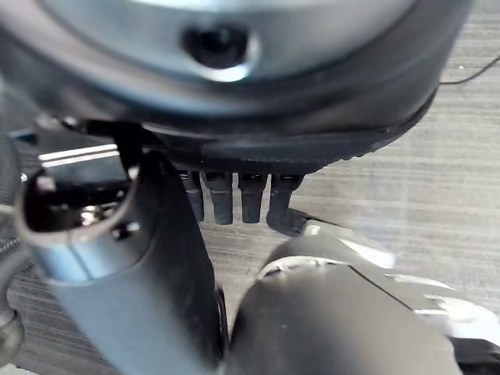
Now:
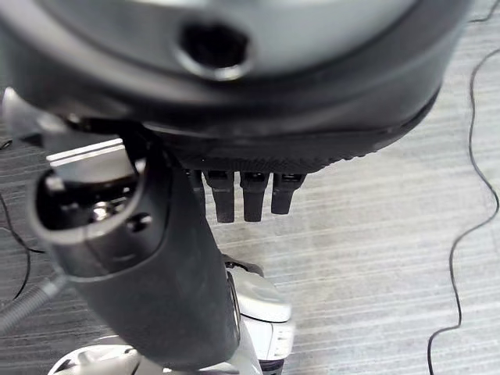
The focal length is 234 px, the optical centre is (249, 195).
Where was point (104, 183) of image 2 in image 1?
moved
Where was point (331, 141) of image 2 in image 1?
on the gripper
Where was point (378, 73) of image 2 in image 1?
on the gripper
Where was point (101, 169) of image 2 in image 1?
moved
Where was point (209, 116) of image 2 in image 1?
on the gripper
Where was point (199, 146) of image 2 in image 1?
on the gripper
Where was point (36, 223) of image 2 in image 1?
on the gripper
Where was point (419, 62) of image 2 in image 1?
on the gripper
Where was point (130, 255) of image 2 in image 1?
on the gripper
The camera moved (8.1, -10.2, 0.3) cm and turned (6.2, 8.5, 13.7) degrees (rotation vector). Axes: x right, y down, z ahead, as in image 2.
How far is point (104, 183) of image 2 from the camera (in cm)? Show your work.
Same point in image 1: it moved, so can't triangulate
Depth by eye ≈ 5.5 cm
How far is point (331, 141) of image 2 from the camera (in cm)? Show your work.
Same point in image 1: it moves with the camera, so can't triangulate
Depth by eye ≈ 6.9 cm
